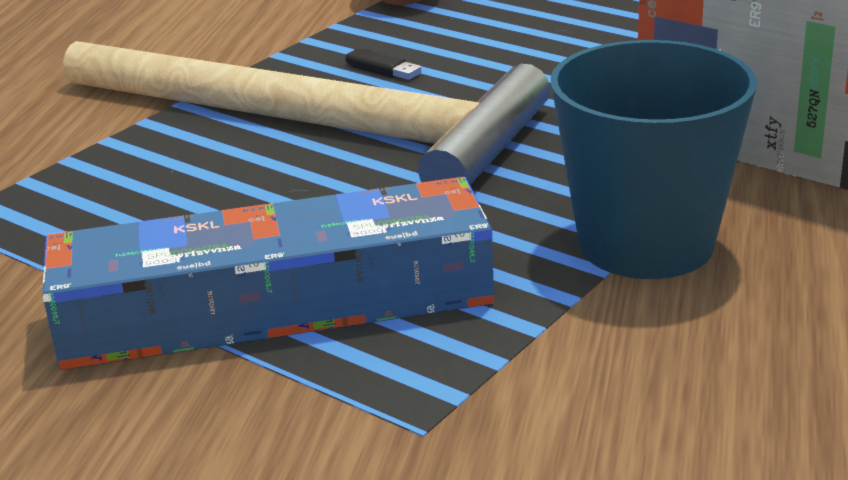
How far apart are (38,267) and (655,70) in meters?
0.30

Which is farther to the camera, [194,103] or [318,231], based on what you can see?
[194,103]

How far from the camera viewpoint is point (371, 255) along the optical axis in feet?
1.84

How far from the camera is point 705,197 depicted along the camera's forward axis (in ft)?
1.89

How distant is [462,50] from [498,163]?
0.15 metres

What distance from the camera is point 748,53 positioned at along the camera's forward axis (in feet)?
2.16

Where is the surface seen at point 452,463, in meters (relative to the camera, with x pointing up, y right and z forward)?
(-0.081, 0.010, 0.499)

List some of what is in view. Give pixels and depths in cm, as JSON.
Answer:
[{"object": "hammer", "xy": [330, 102], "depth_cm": 72.8}, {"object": "cup", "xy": [650, 166], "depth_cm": 56.0}]

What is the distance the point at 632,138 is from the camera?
0.55 metres

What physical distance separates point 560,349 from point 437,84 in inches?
10.69

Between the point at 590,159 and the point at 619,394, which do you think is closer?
the point at 619,394

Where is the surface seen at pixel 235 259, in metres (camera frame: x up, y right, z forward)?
(-0.008, -0.076, 0.555)

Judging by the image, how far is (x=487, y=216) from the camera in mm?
653

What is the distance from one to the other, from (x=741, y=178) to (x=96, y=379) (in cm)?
32.4

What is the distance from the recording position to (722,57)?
0.60 m

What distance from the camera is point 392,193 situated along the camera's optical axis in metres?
0.60

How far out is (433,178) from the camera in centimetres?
66.7

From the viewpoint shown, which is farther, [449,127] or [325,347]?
[449,127]
